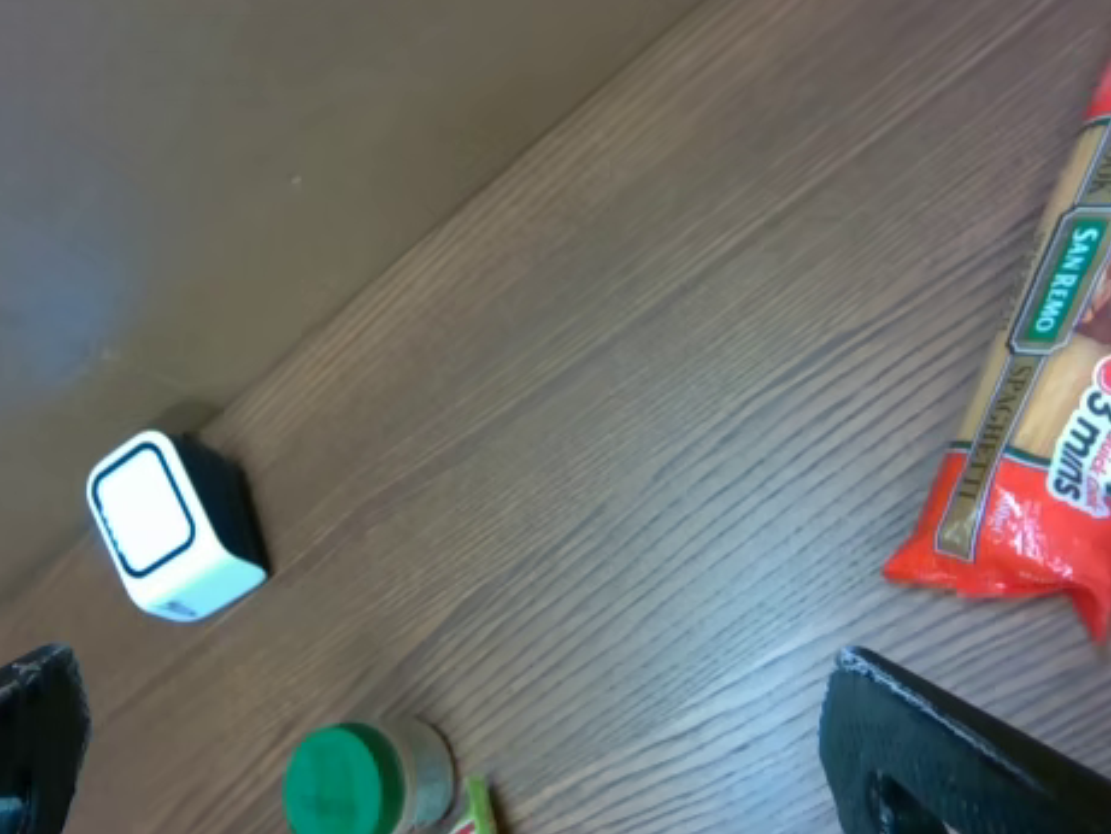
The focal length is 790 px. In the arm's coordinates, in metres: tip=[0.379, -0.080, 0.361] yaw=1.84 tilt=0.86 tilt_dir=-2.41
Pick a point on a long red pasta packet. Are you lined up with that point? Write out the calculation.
Long red pasta packet: pixel (1037, 524)
Going straight down, the gripper lands at: (781, 668)
Gap right in the picture ≈ 0.115 m
Gap up in the picture ≈ 0.061 m
Picture right, in the arm's axes = (cos(yaw), sin(yaw)) = (cos(1.84), sin(1.84)) = (-0.266, 0.964)
Picture up, in the arm's axes = (-sin(yaw), cos(yaw)) = (-0.964, -0.266)
Move = gap right × picture right + gap up × picture up = 0.115 × (-0.266, 0.964) + 0.061 × (-0.964, -0.266) = (-0.089, 0.095) m
New position = tip + move = (0.379, -0.080) + (-0.089, 0.095) = (0.290, 0.015) m
Length of the move = √((-0.089)² + 0.095²) = 0.130 m
Lined up (within 0.02 m)? 0.130 ≥ 0.02, so no
